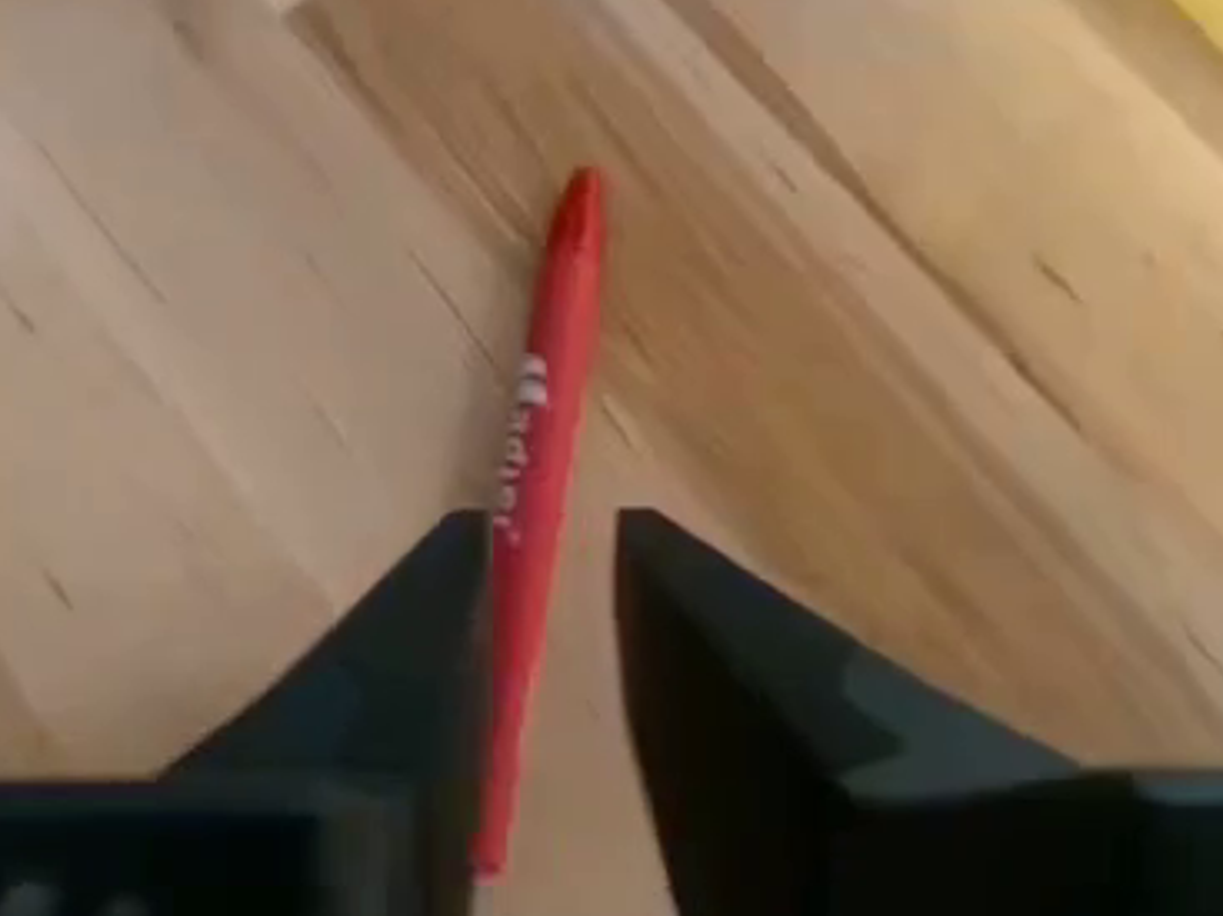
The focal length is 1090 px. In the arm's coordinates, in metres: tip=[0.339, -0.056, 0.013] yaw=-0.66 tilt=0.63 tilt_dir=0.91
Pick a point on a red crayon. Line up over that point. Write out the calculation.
Red crayon: at (531, 501)
Spot straight below the gripper: (547, 571)
Offset right in the image: about -0.003 m
Offset up in the image: about 0.008 m
Image right, in the arm's axes = (cos(yaw), sin(yaw)) = (cos(-0.66), sin(-0.66)) = (0.790, -0.613)
Image up, in the arm's axes = (-sin(yaw), cos(yaw)) = (0.613, 0.790)
Move = offset right * image right + offset up * image up = -0.003 * (0.790, -0.613) + 0.008 * (0.613, 0.790) = (0.003, 0.008) m
New position = tip + move = (0.339, -0.056) + (0.003, 0.008) = (0.342, -0.048) m
Distance to move = sqrt(0.003^2 + 0.008^2) = 0.009 m
Already lined up (within 0.02 m)? 0.009 < 0.02, so yes
